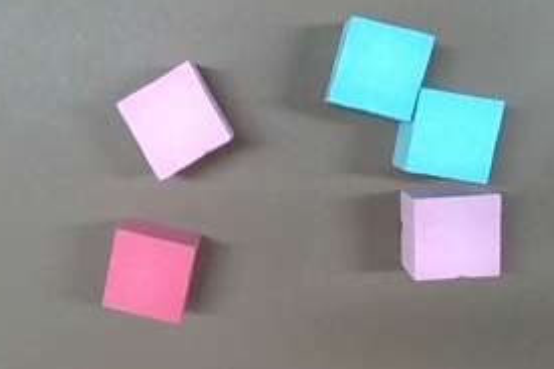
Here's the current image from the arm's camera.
Prompt: With scissors working up from the picture's bottom, which of the matte pink foam cube at pixel 450,238 or the cyan block at pixel 450,136 do they reach first?
Response: the matte pink foam cube

Prompt: Does hugging the right side of the frame give more or less clearance from the cyan block at pixel 450,136 than hugging the left side?
Response: less

Prompt: Tallying items from right to left across the image, does the pink block at pixel 174,115 get tallied before the matte pink foam cube at pixel 450,238?
Response: no

Prompt: To shift the view from the cyan block at pixel 450,136 toward the pink block at pixel 174,115, should the camera pan right or left?
Response: left

Prompt: For a person standing where the camera is and facing the same way, which hand, left or right, is nearer to the matte pink foam cube at pixel 450,238?
Response: right

